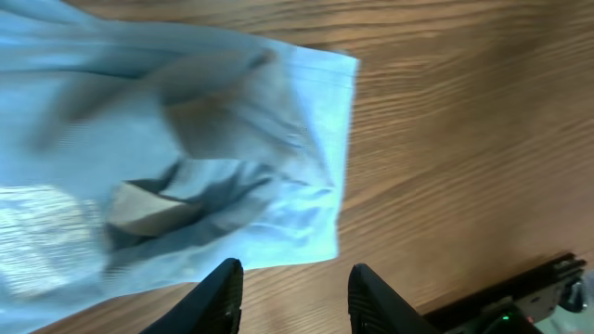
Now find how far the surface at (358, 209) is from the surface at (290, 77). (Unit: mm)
Roughly 128mm.

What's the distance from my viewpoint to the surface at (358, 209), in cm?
Depth: 26.0cm.

